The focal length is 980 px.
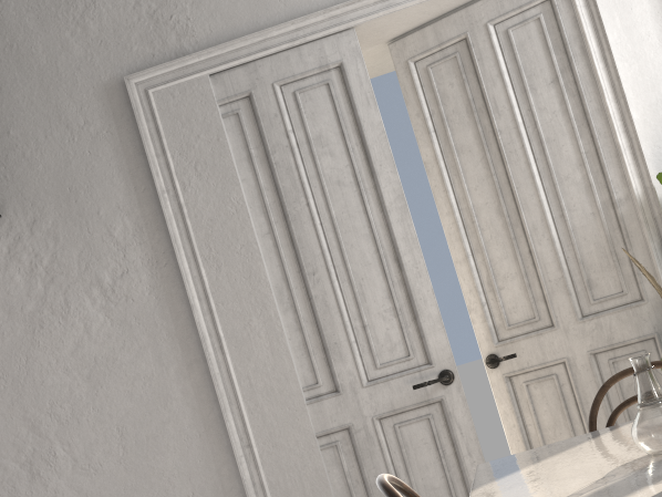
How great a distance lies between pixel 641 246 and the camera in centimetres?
473

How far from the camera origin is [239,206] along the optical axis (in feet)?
16.7

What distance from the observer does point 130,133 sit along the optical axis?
5.23m

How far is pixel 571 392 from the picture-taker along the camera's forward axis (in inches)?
196

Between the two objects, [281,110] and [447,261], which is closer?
[281,110]

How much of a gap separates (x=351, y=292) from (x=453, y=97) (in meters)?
1.20

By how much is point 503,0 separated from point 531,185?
953mm

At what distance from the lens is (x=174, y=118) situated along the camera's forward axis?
17.0 feet

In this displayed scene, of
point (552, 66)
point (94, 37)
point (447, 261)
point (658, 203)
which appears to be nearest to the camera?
point (658, 203)

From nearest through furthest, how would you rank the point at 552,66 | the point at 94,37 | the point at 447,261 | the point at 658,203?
the point at 658,203, the point at 552,66, the point at 94,37, the point at 447,261

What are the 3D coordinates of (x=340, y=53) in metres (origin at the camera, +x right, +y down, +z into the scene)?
(0.05, -0.98, 5.09)

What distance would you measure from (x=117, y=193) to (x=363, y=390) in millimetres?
1630

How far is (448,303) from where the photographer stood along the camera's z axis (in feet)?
152

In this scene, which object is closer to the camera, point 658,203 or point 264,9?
point 658,203

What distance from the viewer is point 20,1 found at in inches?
212

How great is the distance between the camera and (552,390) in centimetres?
503

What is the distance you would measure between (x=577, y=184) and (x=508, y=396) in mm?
1177

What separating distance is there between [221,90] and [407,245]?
1.25 meters

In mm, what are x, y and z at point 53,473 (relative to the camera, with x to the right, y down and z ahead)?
(-1437, 1171, 5174)

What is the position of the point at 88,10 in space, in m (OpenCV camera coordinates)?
(-1.25, -1.22, 5.32)

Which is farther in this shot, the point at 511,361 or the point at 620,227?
the point at 511,361

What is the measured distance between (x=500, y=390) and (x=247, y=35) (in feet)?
7.39

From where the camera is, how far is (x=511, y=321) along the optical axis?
202 inches
